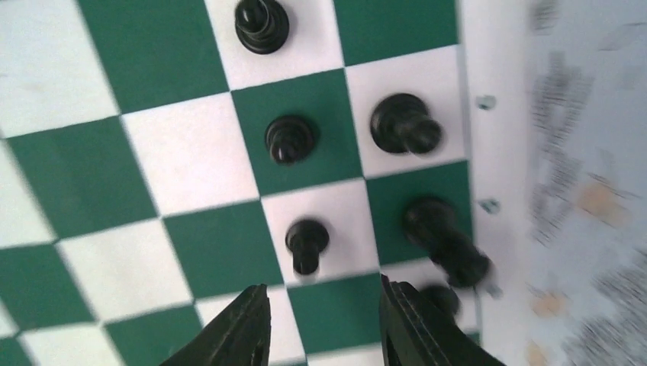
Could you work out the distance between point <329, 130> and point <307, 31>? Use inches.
Roughly 1.2 in in a straight line.
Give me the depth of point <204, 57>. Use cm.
I'd say 10.0 cm.
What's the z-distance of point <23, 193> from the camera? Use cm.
Roughly 11.2 cm.
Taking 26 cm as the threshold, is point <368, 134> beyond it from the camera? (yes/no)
No.
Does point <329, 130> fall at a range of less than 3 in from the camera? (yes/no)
No.
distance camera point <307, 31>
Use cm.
Somewhere near 9.8 cm.
